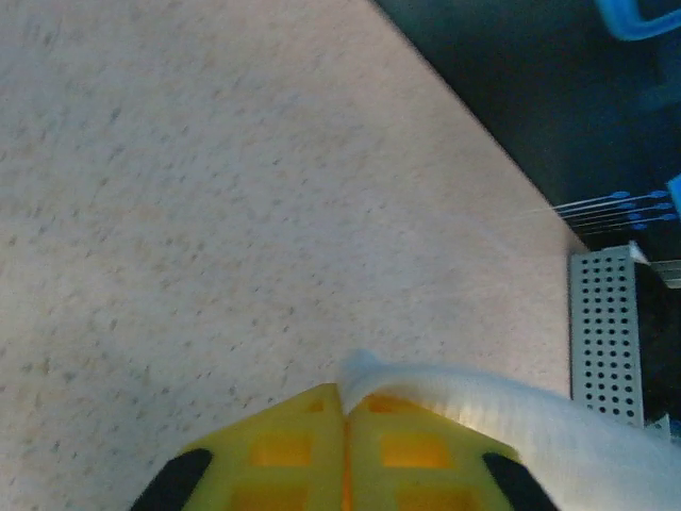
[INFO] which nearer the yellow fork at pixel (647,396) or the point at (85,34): No yellow fork in this image
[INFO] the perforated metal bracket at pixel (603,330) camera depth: 569 mm
